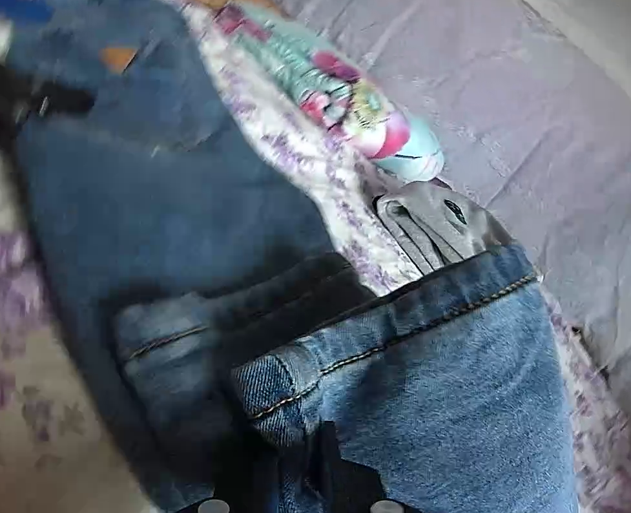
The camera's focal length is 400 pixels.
The hems at (424, 307) — depth? (Unit: millimetres) Return JSON.
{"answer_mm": 131}
What distance is point (42, 301) from the camera at? (Unit: millimetres) Return JSON.
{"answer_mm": 104}
Tell me how much more distant point (569, 144) is than point (48, 251). (Unit: millimetres) Return JSON.
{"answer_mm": 655}
is point (73, 351) further away than 60 millimetres from cam
Return JSON.
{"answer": true}
How far off is the hems at (424, 307) from point (48, 251)? (Unit: millimetres) Return JSON.
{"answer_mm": 129}
which one closer to camera, point (520, 507) or point (327, 121)? Return JSON.
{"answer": "point (520, 507)"}
Checking: how far is point (210, 404) from my camera right now? (Unit: millimetres) Return JSON.
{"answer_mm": 106}
